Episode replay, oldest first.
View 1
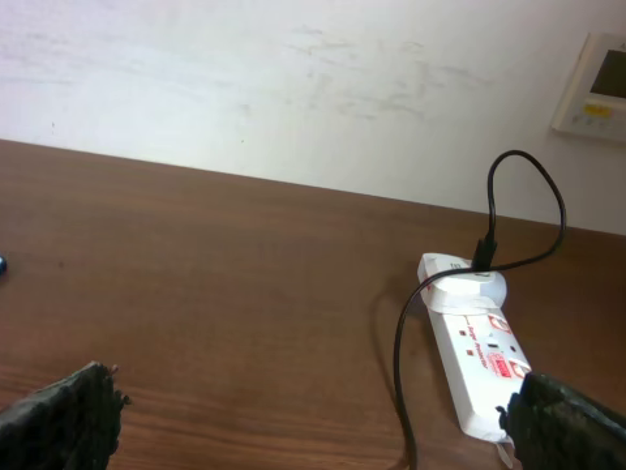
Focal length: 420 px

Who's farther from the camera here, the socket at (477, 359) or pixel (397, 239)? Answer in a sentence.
Between the socket at (477, 359) and pixel (397, 239), the more distant from the lens is pixel (397, 239).
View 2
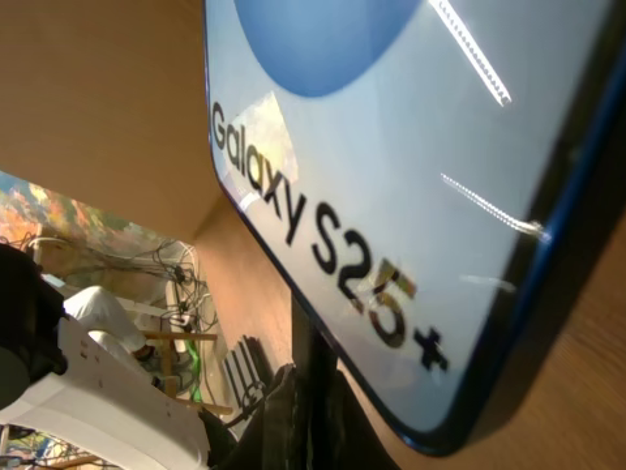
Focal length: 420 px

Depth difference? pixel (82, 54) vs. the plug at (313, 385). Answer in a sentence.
Depth-wise, pixel (82, 54) exceeds the plug at (313, 385) by 554 mm.
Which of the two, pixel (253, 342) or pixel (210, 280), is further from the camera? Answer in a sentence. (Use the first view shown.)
Measured from the camera, the farther of pixel (253, 342) and pixel (210, 280) is pixel (210, 280).
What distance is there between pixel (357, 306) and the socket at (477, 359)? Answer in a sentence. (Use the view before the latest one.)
The direct distance between pixel (357, 306) and the socket at (477, 359) works out to 118 mm.
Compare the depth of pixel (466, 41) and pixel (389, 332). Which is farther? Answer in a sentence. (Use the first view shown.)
Between pixel (466, 41) and pixel (389, 332), the one lying at greater depth is pixel (466, 41).
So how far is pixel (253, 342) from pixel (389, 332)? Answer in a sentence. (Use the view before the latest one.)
From pixel (253, 342) to pixel (389, 332) it is 120 mm.
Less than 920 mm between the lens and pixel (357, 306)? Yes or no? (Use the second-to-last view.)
yes
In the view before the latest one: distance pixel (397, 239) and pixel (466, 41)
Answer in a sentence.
The vector from pixel (397, 239) to pixel (466, 41) has a length of 271 mm.
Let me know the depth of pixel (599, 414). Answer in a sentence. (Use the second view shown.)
The camera is separated from pixel (599, 414) by 318 mm.
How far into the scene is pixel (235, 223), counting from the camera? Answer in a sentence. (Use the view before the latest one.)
The distance between the camera and pixel (235, 223) comes out to 498 mm.
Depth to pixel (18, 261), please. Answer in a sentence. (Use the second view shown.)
The distance between the camera and pixel (18, 261) comes out to 286 mm.
